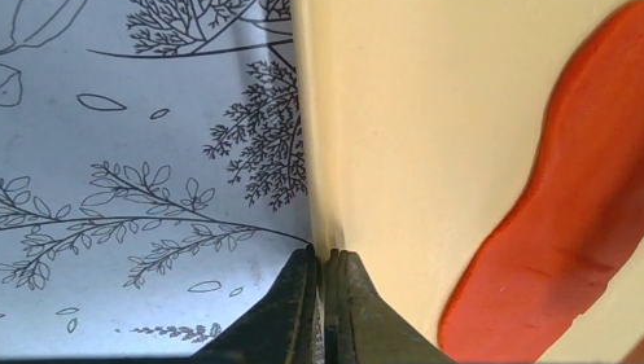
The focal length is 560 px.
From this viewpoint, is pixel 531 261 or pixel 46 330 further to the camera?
pixel 531 261

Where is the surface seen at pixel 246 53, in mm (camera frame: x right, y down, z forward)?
(-15, -26, 114)

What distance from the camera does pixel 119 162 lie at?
0.390 ft

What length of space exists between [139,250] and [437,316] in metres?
0.104

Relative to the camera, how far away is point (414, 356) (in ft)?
0.252

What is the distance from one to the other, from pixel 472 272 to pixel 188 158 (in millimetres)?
101

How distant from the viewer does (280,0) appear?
109 mm

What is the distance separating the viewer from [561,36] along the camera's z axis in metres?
0.137

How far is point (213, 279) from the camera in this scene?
0.148 metres

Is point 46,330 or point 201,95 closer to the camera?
point 201,95

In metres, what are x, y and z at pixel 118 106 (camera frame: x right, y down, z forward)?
(-0.040, -0.015, 0.111)

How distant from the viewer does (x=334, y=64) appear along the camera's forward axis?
0.120 meters

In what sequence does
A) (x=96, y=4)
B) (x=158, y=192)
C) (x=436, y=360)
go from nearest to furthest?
(x=436, y=360) < (x=96, y=4) < (x=158, y=192)

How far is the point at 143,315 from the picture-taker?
147mm

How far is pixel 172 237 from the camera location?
0.444 feet

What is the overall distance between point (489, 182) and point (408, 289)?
4.3 centimetres

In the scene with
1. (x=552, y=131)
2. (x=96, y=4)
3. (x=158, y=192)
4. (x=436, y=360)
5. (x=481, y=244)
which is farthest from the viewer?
(x=481, y=244)

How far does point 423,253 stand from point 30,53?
0.376 feet

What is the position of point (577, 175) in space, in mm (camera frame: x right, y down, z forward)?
(78, -2, 167)

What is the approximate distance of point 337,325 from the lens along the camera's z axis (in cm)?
9.1

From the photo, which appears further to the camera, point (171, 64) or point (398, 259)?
point (398, 259)

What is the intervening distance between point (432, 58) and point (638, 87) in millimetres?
68

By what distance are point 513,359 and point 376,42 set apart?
15.8 cm
